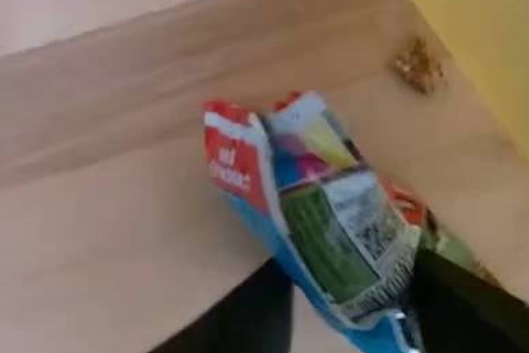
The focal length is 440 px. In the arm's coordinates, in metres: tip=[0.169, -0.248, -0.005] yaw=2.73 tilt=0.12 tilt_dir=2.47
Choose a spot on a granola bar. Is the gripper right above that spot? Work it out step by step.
Granola bar: at (326, 216)
Where the gripper would land: (350, 264)
Offset right in the image ≈ -0.009 m
Offset up in the image ≈ 0.022 m
Image right, in the arm's axes = (cos(yaw), sin(yaw)) = (cos(2.73), sin(2.73)) = (-0.916, 0.400)
Image up, in the arm's axes = (-sin(yaw), cos(yaw)) = (-0.400, -0.916)
Move = offset right · image right + offset up · image up = -0.009 · (-0.916, 0.400) + 0.022 · (-0.400, -0.916) = (-0.001, -0.024) m
Goal = tip + move = (0.169, -0.248) + (-0.001, -0.024) = (0.168, -0.272) m
Length of the move = √((-0.001)² + (-0.024)²) = 0.024 m
Lined up (within 0.02 m)? 0.024 ≥ 0.02, so no
